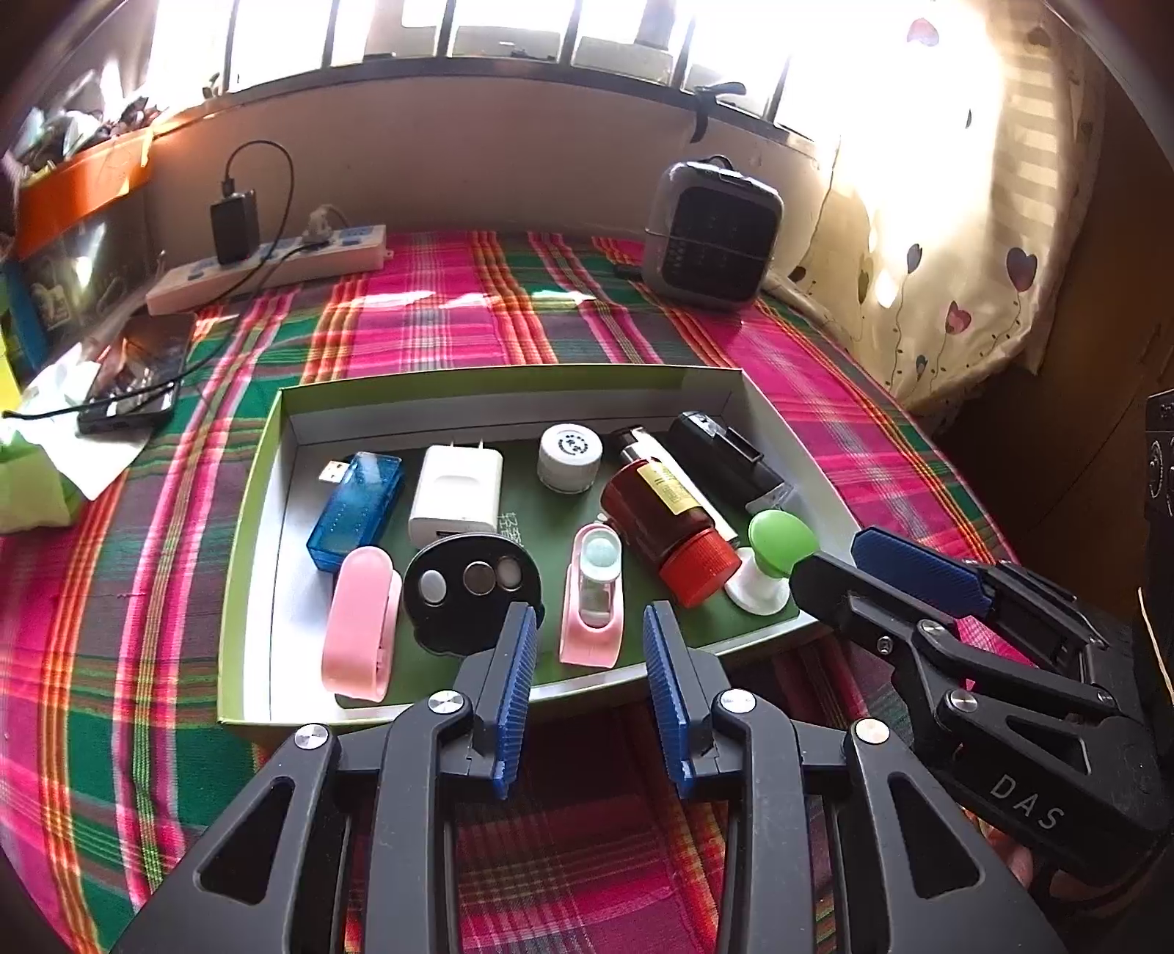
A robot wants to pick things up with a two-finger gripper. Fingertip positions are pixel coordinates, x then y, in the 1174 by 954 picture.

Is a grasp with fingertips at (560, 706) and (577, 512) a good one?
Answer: No

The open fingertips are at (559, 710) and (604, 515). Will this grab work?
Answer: No

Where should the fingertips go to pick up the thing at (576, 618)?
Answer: [[538, 605], [634, 627]]

